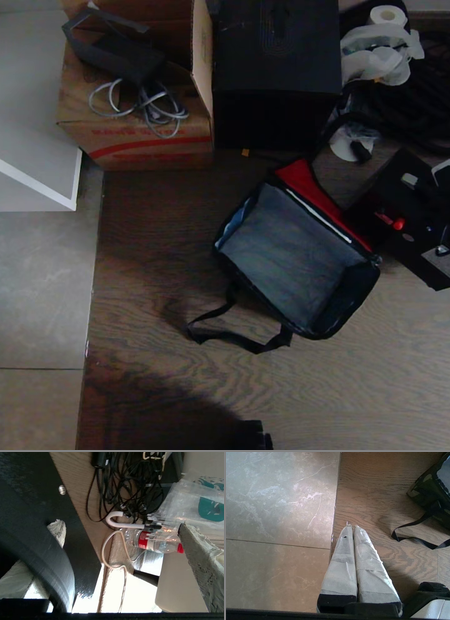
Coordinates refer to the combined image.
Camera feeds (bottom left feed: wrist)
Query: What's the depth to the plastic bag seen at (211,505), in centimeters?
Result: 35.0 cm
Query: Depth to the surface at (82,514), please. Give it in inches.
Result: 12.9 in
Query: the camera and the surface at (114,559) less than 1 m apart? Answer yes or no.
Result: yes
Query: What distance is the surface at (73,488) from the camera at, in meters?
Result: 0.289 m
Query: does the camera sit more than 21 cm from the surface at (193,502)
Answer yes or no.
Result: yes
